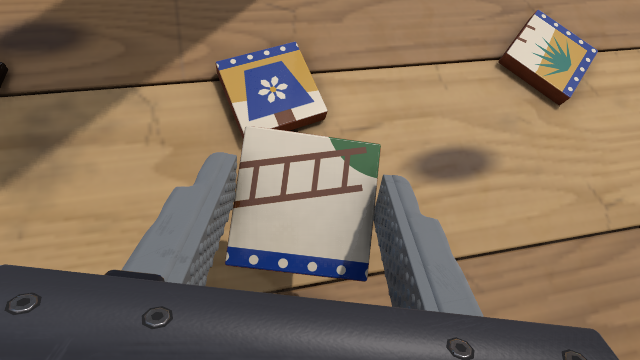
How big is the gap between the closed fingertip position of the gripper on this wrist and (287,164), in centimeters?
1.2

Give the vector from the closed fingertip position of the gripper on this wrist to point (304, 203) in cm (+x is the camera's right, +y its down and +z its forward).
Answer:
(-0.1, 0.7, 0.0)

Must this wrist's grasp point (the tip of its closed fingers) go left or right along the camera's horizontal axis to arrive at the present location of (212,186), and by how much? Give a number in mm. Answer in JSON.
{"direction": "left", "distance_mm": 29}

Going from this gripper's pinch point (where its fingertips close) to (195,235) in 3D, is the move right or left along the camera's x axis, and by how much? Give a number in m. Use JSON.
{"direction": "left", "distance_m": 0.028}

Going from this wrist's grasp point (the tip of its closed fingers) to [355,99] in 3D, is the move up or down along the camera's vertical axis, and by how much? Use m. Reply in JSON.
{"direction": "up", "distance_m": 0.057}

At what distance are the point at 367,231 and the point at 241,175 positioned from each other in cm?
5.4

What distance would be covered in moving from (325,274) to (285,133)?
5.7 cm

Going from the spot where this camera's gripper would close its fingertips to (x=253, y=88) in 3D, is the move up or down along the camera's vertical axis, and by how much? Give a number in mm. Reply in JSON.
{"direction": "up", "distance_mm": 59}

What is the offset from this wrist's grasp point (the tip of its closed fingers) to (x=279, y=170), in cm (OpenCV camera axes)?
(-1.1, -0.6, 0.0)

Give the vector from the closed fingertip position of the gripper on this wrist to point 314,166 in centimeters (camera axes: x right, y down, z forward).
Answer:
(0.3, -0.8, 0.2)

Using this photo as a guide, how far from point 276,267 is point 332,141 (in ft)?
0.176

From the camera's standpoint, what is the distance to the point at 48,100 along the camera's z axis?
9.88 inches

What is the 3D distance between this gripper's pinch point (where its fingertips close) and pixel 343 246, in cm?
2.7

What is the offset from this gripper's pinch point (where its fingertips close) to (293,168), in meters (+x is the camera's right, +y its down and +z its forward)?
(-0.006, -0.007, 0.001)

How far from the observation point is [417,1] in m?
0.321

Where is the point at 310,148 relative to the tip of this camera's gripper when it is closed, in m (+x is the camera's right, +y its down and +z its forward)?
(0.001, -0.015, 0.003)

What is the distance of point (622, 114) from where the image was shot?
31.4 centimetres

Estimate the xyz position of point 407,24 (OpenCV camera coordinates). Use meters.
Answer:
(0.065, -0.115, 0.312)

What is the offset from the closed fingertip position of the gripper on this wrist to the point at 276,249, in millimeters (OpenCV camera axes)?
(-12, 24, -4)

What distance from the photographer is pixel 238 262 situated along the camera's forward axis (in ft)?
0.520
